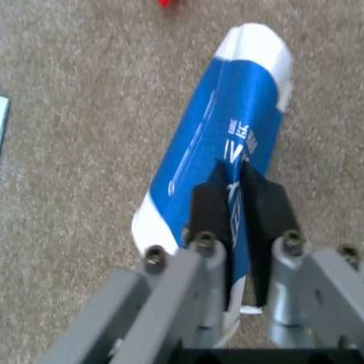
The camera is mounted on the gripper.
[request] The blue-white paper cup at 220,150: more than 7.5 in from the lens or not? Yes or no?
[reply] no
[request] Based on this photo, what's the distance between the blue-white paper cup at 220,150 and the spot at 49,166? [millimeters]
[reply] ~206 mm
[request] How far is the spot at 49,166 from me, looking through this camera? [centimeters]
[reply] Its depth is about 27.3 cm.
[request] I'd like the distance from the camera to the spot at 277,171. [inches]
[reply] Approximately 7.0 in.
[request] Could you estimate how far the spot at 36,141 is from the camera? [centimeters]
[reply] Roughly 28.3 cm.
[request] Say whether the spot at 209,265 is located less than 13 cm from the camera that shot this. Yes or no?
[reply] yes
